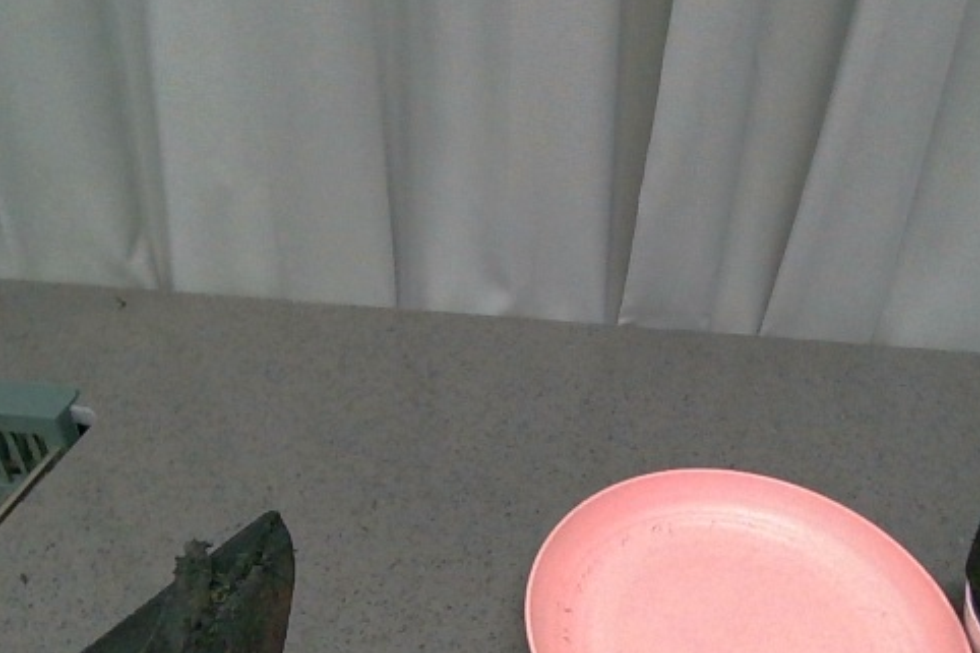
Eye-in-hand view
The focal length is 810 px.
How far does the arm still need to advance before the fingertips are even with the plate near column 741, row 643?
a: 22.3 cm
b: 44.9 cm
a
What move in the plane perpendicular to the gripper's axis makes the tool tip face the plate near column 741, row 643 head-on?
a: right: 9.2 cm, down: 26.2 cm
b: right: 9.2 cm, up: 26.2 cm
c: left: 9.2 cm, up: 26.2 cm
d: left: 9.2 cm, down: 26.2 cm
a
